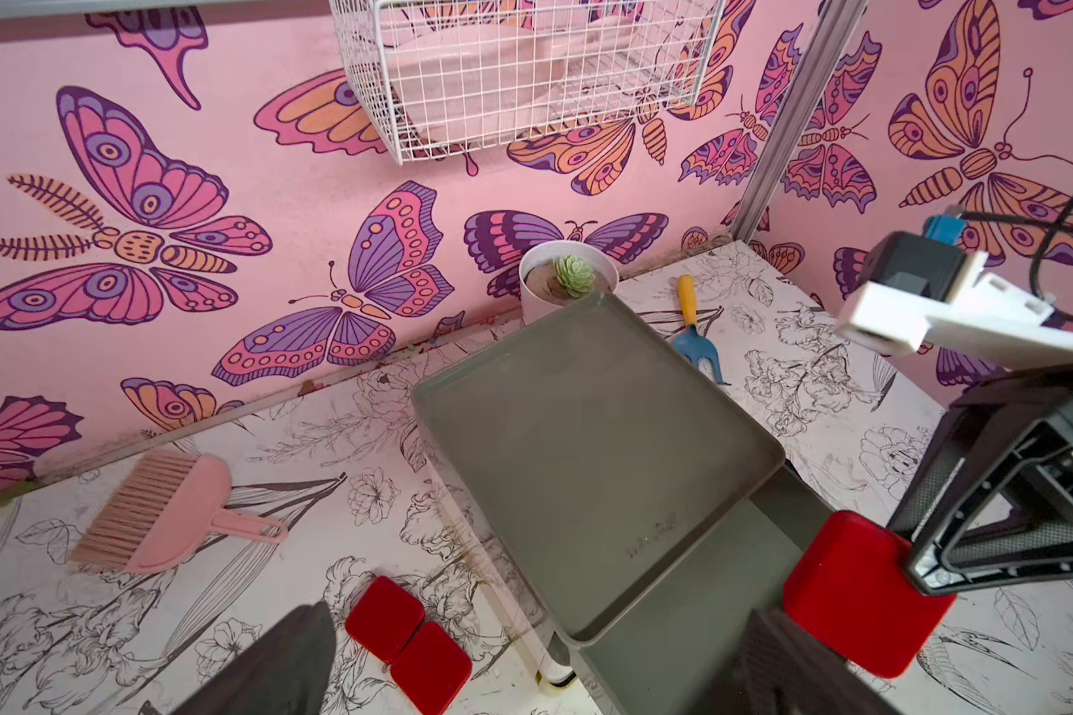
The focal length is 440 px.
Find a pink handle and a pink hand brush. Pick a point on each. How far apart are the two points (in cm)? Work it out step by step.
Pink handle: pixel (232, 524), depth ≈ 46.6 cm
Pink hand brush: pixel (162, 512), depth ≈ 46.1 cm
Gap in the image plane ≈ 7.0 cm
Depth gap = 46.6 - 46.1 = 0.5 cm
Straight-line distance = √(gap in the image plane² + depth gap²) = √(7.0² + 0.5²) = 7.0 cm
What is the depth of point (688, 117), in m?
0.626
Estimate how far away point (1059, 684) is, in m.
0.428
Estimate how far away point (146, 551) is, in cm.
43.9
